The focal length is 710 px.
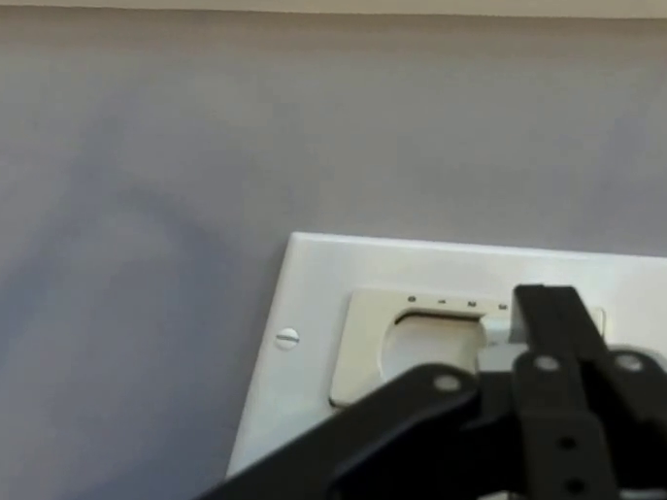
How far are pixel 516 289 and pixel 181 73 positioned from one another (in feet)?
0.494

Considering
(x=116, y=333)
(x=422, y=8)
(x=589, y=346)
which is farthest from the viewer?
(x=422, y=8)

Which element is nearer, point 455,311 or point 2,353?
point 455,311

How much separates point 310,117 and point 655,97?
0.109 metres

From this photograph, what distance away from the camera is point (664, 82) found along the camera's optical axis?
0.698 ft

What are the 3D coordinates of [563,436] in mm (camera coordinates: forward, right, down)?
(95, 32, 26)

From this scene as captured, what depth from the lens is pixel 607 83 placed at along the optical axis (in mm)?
217

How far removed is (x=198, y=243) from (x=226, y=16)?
0.092m

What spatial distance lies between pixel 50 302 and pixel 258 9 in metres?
0.122

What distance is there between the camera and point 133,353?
208 mm

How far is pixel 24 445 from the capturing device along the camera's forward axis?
0.202 m

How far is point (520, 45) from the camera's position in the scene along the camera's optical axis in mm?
231

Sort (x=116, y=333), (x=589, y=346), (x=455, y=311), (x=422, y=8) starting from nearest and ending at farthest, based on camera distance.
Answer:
1. (x=589, y=346)
2. (x=455, y=311)
3. (x=116, y=333)
4. (x=422, y=8)

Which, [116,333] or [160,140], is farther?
[160,140]

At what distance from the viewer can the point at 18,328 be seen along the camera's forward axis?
220 millimetres

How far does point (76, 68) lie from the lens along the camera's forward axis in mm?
266

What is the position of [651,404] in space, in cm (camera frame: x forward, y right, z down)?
(10.7, 5.0, 2.4)

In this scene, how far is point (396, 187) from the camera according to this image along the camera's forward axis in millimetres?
216

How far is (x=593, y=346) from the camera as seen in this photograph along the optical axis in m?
0.130

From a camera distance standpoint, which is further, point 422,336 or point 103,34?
point 103,34

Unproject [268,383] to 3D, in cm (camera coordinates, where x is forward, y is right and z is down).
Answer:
(19.1, -1.7, 3.5)

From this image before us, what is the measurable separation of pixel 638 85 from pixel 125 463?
0.185m
